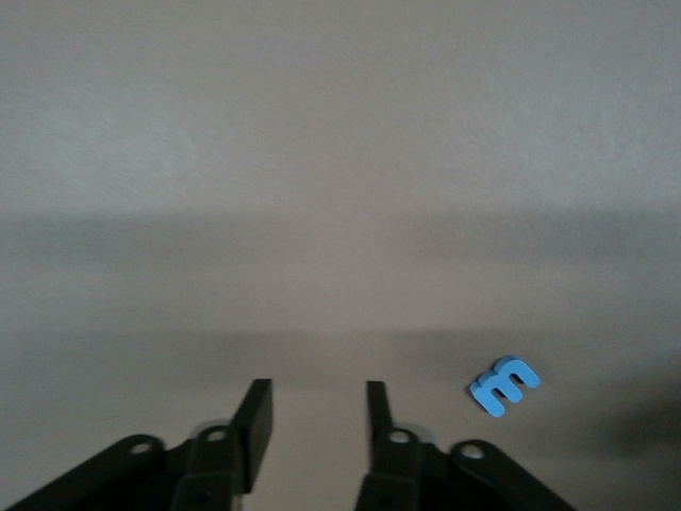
Pixel [487, 348] is how far from the camera, in cm? The range from the camera to pixel [487, 348] is 25.4 cm.
Is pixel [343, 368] in excess of 14 cm from the lens? yes
How far into the scene is pixel [108, 417], counting from the camera, in cm? The scene depth at pixel [108, 417] is 27.0 cm.
Check which of pixel [563, 95] and pixel [110, 428] is farther from the camera. Comparing pixel [563, 95] with pixel [110, 428], the object at greater depth is pixel [110, 428].
